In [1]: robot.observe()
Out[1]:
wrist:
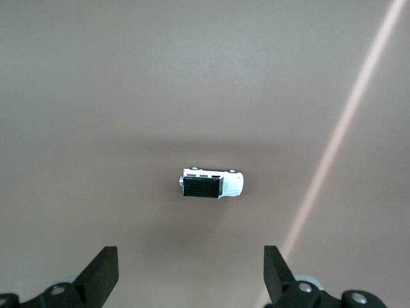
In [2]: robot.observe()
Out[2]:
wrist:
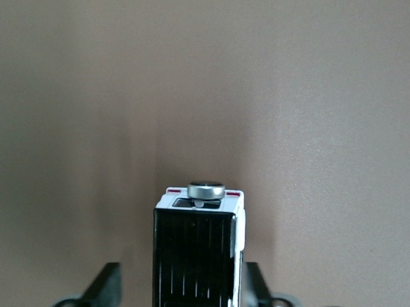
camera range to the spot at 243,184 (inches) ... 7
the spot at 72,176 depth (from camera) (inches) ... 8
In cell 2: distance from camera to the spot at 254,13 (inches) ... 7
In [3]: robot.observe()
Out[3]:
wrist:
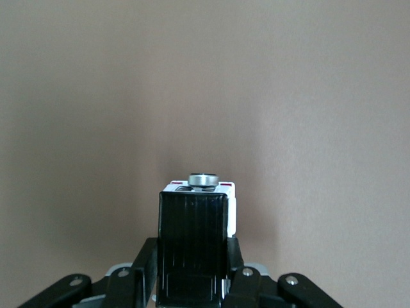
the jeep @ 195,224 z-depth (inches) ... 6
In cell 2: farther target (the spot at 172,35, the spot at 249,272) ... spot at 172,35
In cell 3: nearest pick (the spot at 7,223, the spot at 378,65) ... spot at 378,65
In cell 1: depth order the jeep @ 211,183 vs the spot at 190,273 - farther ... spot at 190,273
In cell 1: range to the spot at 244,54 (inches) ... 19
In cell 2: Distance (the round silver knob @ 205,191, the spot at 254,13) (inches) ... 5
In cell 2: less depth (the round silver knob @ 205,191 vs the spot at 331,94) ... round silver knob @ 205,191
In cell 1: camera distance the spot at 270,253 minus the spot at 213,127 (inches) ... -15
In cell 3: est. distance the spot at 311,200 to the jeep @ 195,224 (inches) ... 4
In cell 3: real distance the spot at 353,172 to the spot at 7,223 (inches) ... 12
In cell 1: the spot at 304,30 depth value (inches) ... 18
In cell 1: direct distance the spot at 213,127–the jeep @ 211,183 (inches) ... 5
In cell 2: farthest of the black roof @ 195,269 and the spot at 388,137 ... spot at 388,137
